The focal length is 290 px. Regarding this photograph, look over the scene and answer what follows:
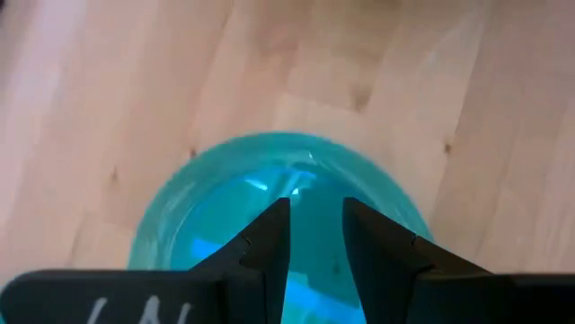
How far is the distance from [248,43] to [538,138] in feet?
0.51

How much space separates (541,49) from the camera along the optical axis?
0.14 meters

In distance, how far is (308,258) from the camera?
14.5 cm

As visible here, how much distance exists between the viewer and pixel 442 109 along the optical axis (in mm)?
147

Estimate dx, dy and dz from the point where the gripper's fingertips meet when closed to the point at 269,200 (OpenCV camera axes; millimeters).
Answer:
(-20, -1, 41)

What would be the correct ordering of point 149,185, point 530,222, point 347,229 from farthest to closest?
1. point 149,185
2. point 530,222
3. point 347,229

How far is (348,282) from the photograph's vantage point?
0.14 meters

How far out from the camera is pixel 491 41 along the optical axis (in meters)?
0.15

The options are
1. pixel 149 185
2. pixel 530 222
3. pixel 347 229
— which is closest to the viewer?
pixel 347 229

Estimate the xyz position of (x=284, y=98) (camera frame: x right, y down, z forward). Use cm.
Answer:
(-0.3, -3.6, 15.8)

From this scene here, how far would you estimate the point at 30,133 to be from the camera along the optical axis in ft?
0.58

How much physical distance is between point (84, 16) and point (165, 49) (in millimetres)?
62

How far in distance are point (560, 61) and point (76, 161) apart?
0.870 ft

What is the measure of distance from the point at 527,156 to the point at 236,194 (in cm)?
14.5

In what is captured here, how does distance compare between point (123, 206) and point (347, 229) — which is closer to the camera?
point (347, 229)

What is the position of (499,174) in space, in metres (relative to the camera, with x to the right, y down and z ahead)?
(0.102, 0.004, 0.140)

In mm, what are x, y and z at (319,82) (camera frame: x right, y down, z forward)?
(16, -45, 157)

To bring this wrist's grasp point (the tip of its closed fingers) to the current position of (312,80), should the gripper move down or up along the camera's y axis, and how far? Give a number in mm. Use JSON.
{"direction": "up", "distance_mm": 65}

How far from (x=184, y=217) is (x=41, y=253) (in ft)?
0.30

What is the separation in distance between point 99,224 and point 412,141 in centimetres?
17.7

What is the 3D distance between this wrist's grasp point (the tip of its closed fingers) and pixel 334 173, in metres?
0.04

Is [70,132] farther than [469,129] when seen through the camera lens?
Yes

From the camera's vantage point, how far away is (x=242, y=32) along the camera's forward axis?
0.544 ft

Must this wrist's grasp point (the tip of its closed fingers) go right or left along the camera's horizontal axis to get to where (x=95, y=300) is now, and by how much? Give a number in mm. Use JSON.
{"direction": "left", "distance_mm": 34}

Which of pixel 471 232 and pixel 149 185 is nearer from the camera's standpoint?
pixel 471 232

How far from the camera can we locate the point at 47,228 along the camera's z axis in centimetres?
16.8

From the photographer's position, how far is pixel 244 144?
0.15 metres
